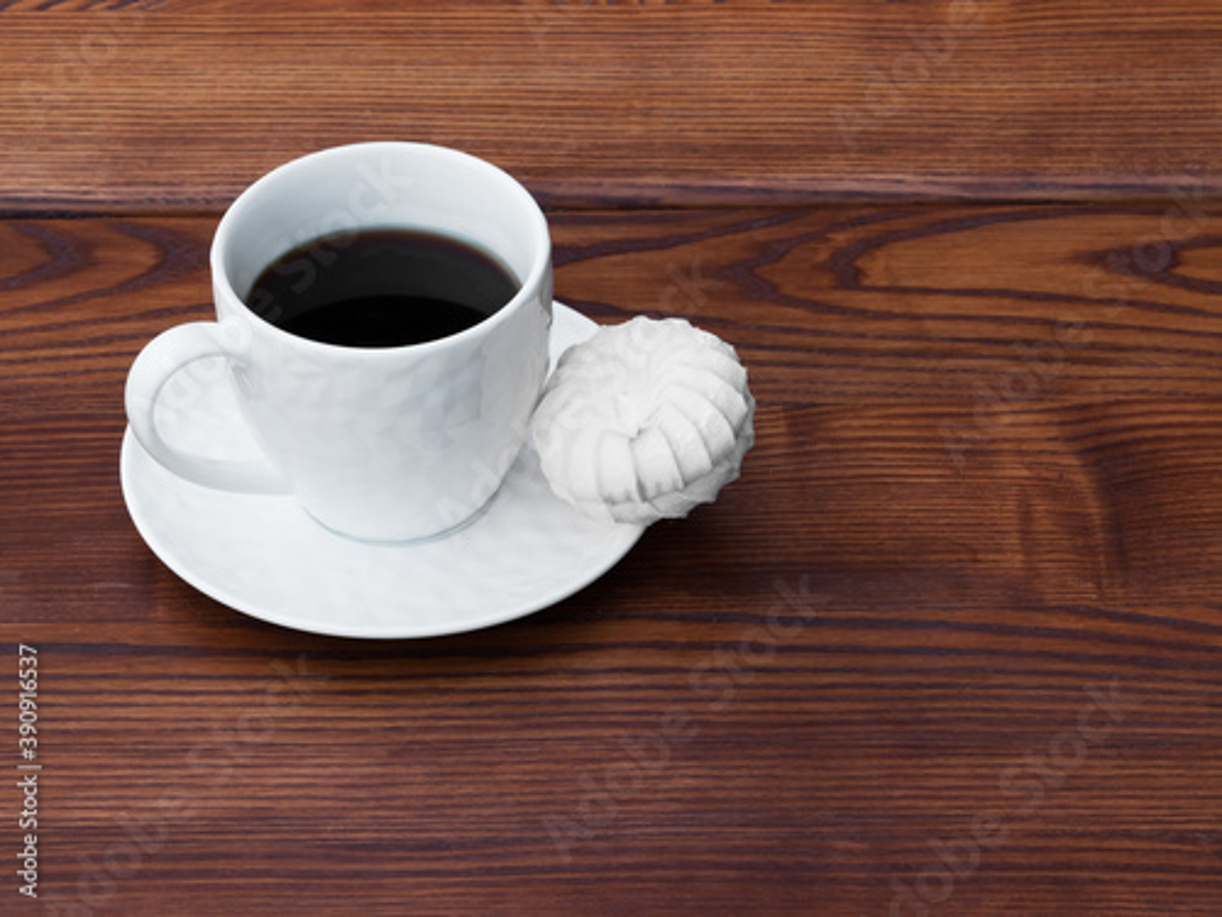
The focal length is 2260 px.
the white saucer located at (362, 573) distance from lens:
61 cm
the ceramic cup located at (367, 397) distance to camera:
57 cm
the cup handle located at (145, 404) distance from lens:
58 cm
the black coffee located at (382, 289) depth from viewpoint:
62 cm
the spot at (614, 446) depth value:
59 cm
